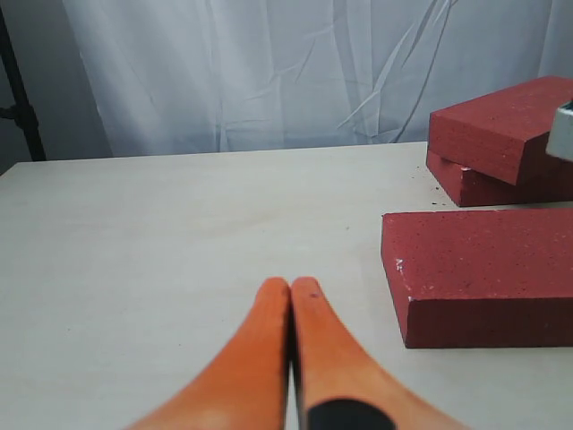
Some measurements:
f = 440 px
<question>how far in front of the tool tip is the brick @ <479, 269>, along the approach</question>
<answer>20.0 cm</answer>
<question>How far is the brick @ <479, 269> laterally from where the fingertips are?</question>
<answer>right 14.8 cm</answer>
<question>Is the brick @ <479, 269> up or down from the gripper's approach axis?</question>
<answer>down</answer>
